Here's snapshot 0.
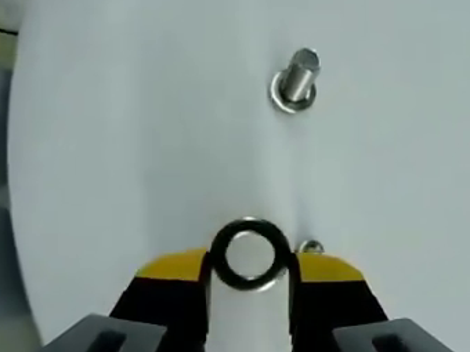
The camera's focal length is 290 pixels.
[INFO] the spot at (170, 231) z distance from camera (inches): 8.6
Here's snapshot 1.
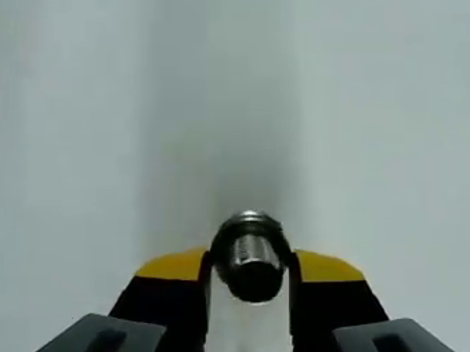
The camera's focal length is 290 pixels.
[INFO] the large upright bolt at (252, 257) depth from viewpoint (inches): 3.7
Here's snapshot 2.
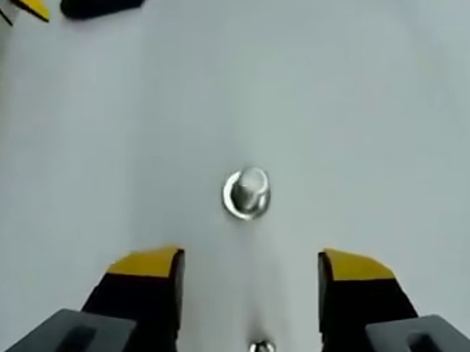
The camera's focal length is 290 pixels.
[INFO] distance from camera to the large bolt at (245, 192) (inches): 7.3
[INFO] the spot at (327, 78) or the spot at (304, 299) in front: spot at (304, 299)
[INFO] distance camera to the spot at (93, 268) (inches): 8.4
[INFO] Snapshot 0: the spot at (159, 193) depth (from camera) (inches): 8.7
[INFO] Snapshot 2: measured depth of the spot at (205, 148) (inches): 9.6
